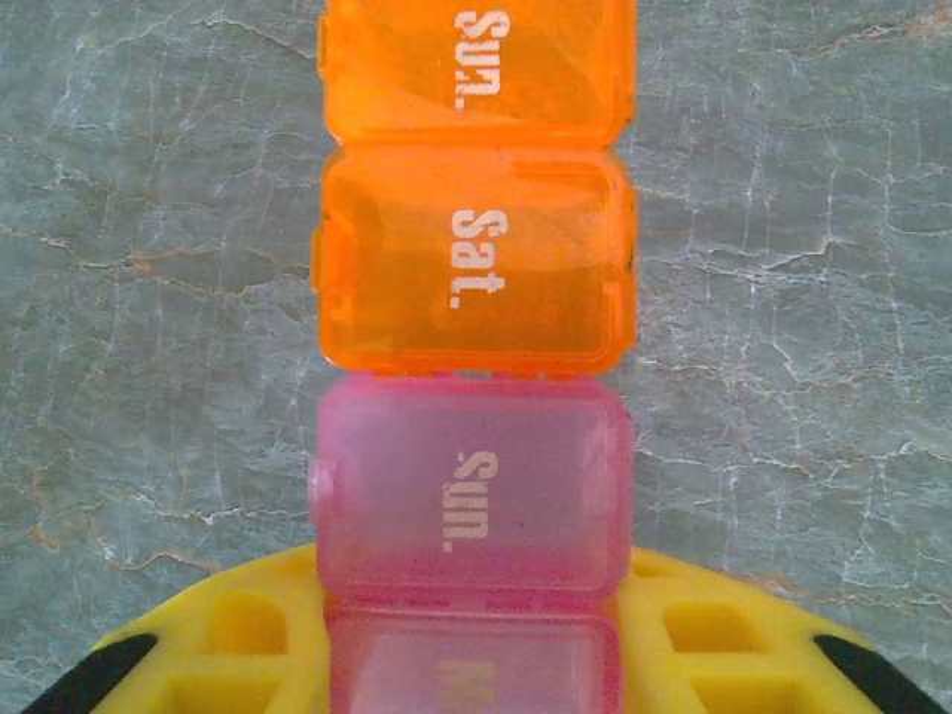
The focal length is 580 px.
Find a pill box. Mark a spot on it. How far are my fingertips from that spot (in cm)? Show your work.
Where the fingertips would meet: at (484, 570), depth ≈ 9.3 cm
Pill box: at (464, 259), depth ≈ 7.2 cm
Forward = object depth - fingertip depth = 7.2 - 9.3 = -2.1 cm
Right of the fingertips ≈ -0.2 cm
Down from the fingertips ≈ -4.7 cm
Distance = √(forward² + right² + down²) = √((-2.1)² + (-0.2)² + (-4.7)²) = 5.2 cm
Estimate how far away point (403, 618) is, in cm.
7.3
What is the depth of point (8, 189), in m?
0.23
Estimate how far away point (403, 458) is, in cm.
7.2
